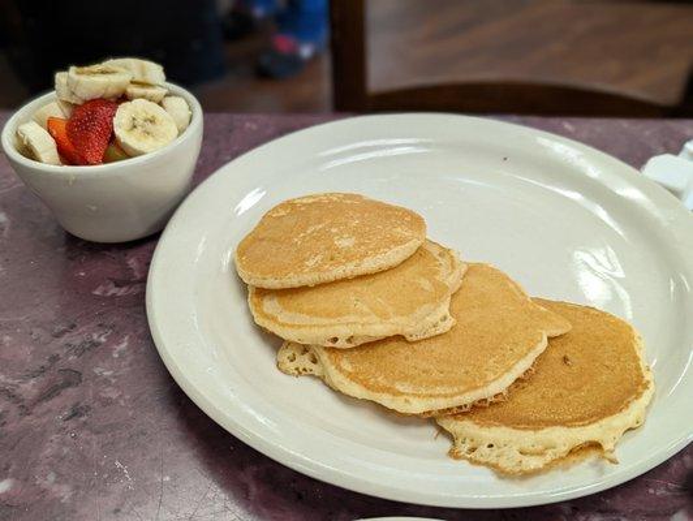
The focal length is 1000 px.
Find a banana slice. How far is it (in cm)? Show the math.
Position in the image: (143, 126)
Endpoints: (113, 123), (177, 132)
Size in pixels = √((177 − 113)² + (132 − 123)²) = 65 px
True size ≈ 3.0 cm
Distance = focal length × true size / size in pixels = 1000 × 3.0 / 65 = 46.2 cm
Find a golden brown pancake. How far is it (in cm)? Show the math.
Position in the image: (442, 357)
Endpoints: (283, 370), (564, 321)
Size in pixels = √((564 − 283)² + (370 − 321)²) = 285 px
True size ≈ 11.5 cm
Distance = focal length × true size / size in pixels = 1000 × 11.5 / 285 = 40.4 cm
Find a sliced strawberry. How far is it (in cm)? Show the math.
Position in the image: (91, 129)
Endpoints: (85, 163), (98, 99)
Size in pixels = √((98 − 85)² + (163 − 99)²) = 65 px
True size ≈ 3.0 cm
Distance = focal length × true size / size in pixels = 1000 × 3.0 / 65 = 46.2 cm
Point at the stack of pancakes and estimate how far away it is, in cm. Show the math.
Position in the image: (439, 334)
Endpoints: (240, 244), (638, 423)
Size in pixels = √((638 − 240)² + (423 − 244)²) = 436 px
True size ≈ 17.9 cm
Distance = focal length × true size / size in pixels = 1000 × 17.9 / 436 = 41.1 cm
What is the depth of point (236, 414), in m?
0.38
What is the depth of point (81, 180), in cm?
44.5
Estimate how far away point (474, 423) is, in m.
0.38
